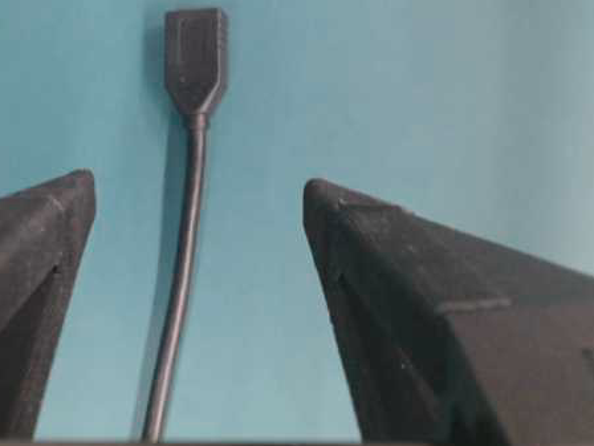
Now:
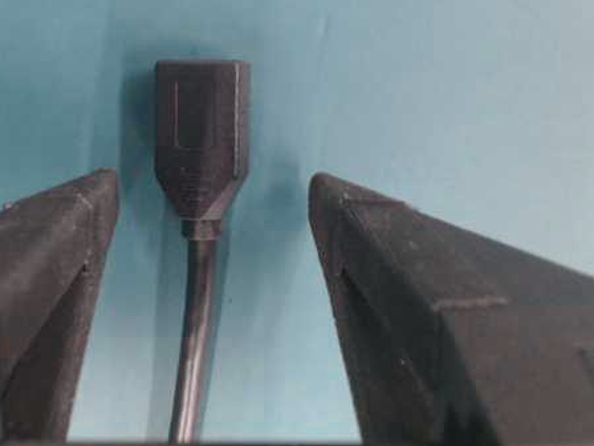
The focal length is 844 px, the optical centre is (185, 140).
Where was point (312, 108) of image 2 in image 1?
[285, 47]
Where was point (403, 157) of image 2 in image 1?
[352, 83]
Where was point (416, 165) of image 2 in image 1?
[362, 89]
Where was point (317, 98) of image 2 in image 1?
[289, 41]
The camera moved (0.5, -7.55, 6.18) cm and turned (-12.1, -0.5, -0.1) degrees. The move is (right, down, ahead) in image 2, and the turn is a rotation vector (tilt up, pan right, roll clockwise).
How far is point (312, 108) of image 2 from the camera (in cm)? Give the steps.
In image 1: (285, 47)
Lens distortion: small
Corrected for the turn = (285, 47) rotated by (12.1, 0.5, 0.1) degrees = (298, -141)
Disparity in y = -141 - 108 = -249 px
Pixels from centre = -141 - 140 = -281 px
Depth = (focal length * move down - pixels from centre * move ahead) / disparity = (844 * (-7.55) - (-281) * 6.18) / (-249) = (-6372.2 - (-1736.58)) / (-249) = -4635.62 / (-249) = 18.6 cm
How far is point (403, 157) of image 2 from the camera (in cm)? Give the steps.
In image 1: (352, 83)
Lens distortion: small
Corrected for the turn = (352, 83) rotated by (12.1, 0.5, 0.1) degrees = (366, -101)
Disparity in y = -101 - 157 = -258 px
Pixels from centre = -101 - 140 = -241 px
Depth = (focal length * move down - pixels from centre * move ahead) / disparity = (844 * (-7.55) - (-241) * 6.18) / (-258) = (-6372.2 - (-1489.38)) / (-258) = -4882.82 / (-258) = 18.9 cm
